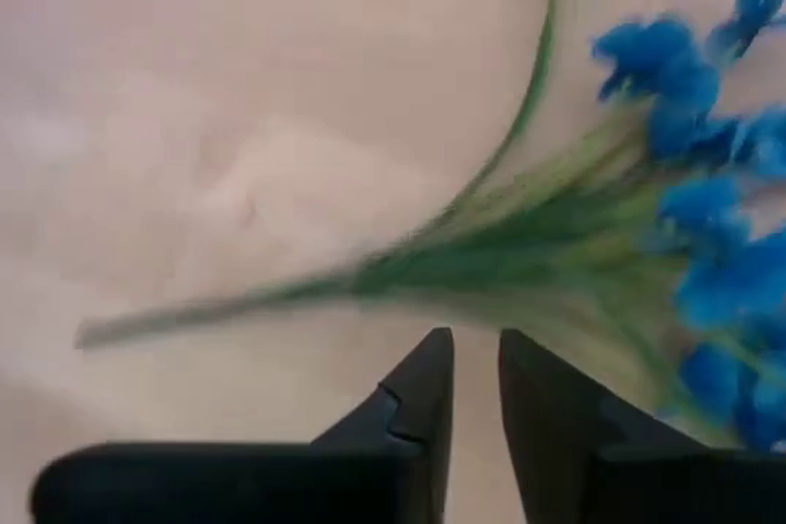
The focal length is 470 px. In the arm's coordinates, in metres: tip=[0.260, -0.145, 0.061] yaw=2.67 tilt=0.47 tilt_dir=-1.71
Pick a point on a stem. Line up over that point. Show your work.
Stem: at (210, 312)
Where the gripper would land: (493, 328)
Error right in the picture ≈ -0.114 m
Error up in the picture ≈ 0.005 m
Picture right, in the arm's axes = (cos(yaw), sin(yaw)) = (cos(2.67), sin(2.67)) = (-0.891, 0.454)
Picture up, in the arm's axes = (-sin(yaw), cos(yaw)) = (-0.454, -0.891)
Move = error right · picture right + error up · picture up = -0.114 · (-0.891, 0.454) + 0.005 · (-0.454, -0.891) = (0.099, -0.056) m
New position = tip + move = (0.260, -0.145) + (0.099, -0.056) = (0.359, -0.201) m
Length of the move = √(0.099² + (-0.056)²) = 0.114 m
Lined up already (within 0.02 m)? 0.114 ≥ 0.02, so no
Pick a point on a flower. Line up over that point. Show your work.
Flower: at (744, 284)
Where the gripper would land: (493, 328)
Error right in the picture ≈ 0.073 m
Error up in the picture ≈ 0.015 m
Picture right, in the arm's axes = (cos(yaw), sin(yaw)) = (cos(2.67), sin(2.67)) = (-0.891, 0.454)
Picture up, in the arm's axes = (-sin(yaw), cos(yaw)) = (-0.454, -0.891)
Move = error right · picture right + error up · picture up = 0.073 · (-0.891, 0.454) + 0.015 · (-0.454, -0.891) = (-0.072, 0.020) m
New position = tip + move = (0.260, -0.145) + (-0.072, 0.020) = (0.188, -0.125) m
Length of the move = √((-0.072)² + 0.020²) = 0.075 m
Lined up already (within 0.02 m)? 0.075 ≥ 0.02, so no
